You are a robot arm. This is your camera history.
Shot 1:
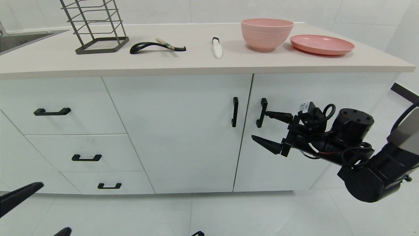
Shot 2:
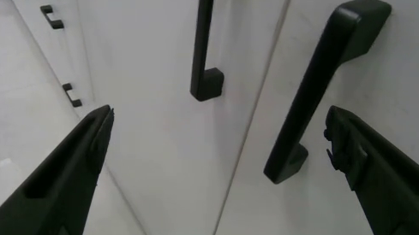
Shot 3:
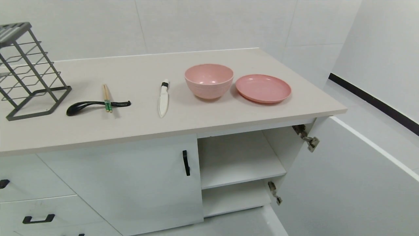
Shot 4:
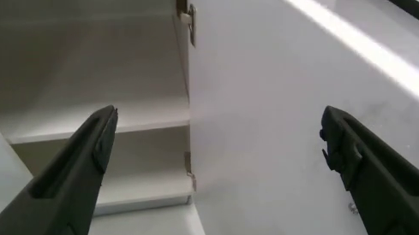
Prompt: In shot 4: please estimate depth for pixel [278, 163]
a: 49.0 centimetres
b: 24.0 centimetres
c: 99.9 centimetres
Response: b

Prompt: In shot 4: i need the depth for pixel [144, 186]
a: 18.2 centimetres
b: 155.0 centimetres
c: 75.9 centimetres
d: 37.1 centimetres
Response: c

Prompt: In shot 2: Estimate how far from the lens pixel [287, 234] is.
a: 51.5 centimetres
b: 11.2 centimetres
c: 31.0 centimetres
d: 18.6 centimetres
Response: d

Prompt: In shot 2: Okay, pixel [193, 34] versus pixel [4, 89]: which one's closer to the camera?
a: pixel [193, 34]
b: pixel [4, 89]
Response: a

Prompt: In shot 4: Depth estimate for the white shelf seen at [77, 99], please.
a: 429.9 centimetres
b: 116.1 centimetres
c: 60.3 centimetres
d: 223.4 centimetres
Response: c

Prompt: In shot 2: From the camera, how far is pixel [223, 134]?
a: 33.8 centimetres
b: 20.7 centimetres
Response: b

